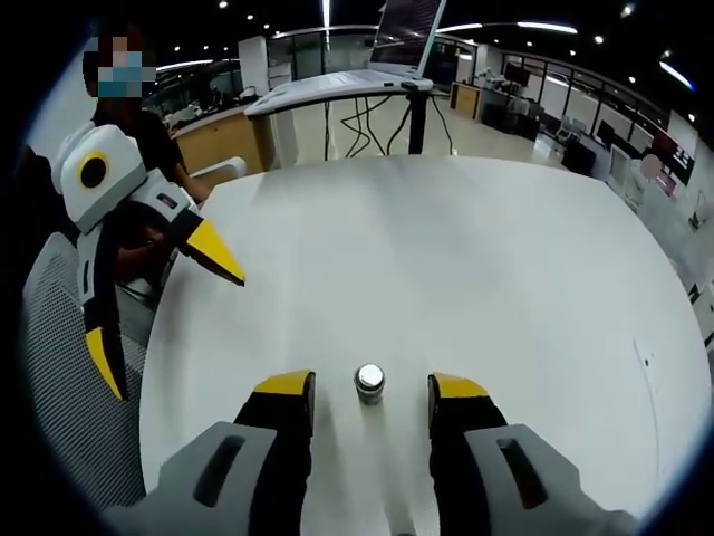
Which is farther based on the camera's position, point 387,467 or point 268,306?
point 268,306

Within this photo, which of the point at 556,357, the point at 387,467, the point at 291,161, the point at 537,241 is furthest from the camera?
the point at 291,161

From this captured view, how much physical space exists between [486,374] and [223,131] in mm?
2127

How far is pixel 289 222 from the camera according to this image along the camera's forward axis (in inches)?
10.71

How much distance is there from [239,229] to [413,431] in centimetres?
28.9

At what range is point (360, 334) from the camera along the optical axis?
179 mm

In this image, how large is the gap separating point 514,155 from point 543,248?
3469 millimetres

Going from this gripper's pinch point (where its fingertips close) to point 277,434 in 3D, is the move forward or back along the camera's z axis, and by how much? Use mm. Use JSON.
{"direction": "back", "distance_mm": 65}

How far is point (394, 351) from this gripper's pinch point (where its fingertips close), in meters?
0.05

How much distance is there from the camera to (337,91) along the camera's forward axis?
243 mm

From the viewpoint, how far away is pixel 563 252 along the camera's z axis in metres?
0.24

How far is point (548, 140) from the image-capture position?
134.34 inches

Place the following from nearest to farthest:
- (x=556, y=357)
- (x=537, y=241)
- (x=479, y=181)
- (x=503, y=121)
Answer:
(x=556, y=357) < (x=537, y=241) < (x=479, y=181) < (x=503, y=121)

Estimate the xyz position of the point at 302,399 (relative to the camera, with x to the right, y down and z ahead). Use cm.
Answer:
(-2.6, 5.2, 8.4)

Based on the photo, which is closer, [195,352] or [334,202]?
[195,352]

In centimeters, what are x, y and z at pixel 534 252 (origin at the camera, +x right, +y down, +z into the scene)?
(20.7, -2.4, 23.6)

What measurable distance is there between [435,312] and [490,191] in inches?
9.90

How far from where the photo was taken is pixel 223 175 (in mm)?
728

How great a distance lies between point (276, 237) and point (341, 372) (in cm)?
17.1

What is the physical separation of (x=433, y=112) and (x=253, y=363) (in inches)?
205.73

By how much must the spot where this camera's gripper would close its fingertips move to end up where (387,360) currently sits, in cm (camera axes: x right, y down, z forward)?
(1.2, 0.3, 4.0)

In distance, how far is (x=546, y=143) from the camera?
3486mm

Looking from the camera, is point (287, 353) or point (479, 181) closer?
point (287, 353)

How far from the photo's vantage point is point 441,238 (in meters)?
0.25

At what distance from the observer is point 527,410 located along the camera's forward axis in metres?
0.13

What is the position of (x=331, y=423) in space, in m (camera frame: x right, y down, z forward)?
(-0.023, 0.102, 0.134)

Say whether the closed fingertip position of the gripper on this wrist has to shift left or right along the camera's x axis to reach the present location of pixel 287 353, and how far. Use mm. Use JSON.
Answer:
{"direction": "left", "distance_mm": 65}
